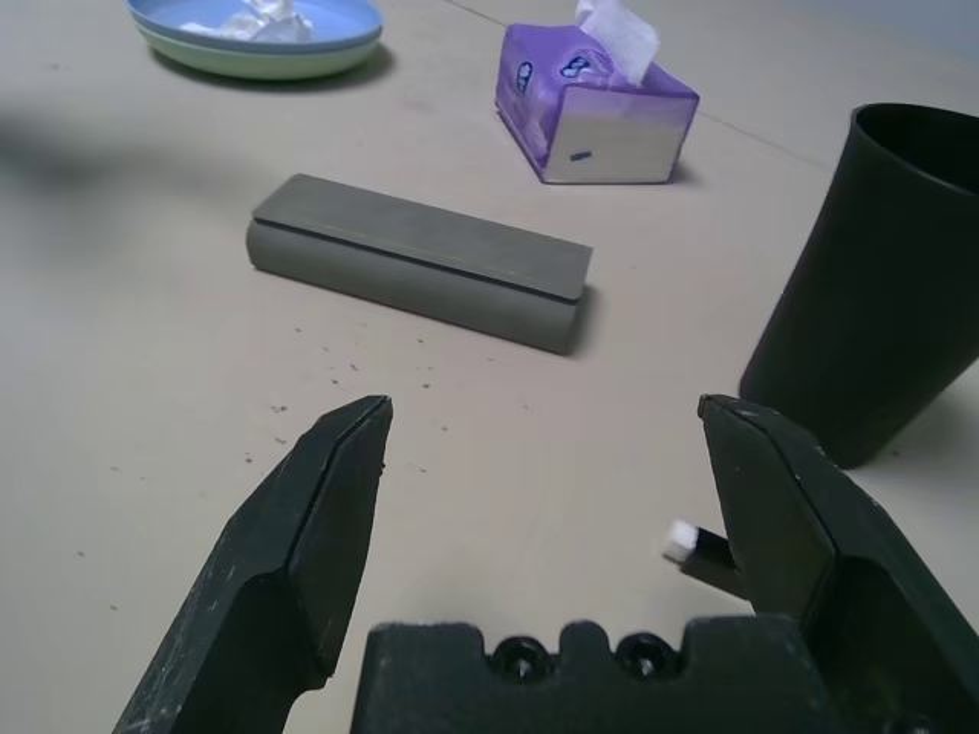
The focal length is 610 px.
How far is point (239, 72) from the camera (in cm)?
42.7
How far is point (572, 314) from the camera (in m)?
0.253
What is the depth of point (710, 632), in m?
0.061
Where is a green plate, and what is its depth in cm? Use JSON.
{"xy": [230, 60], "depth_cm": 41.8}
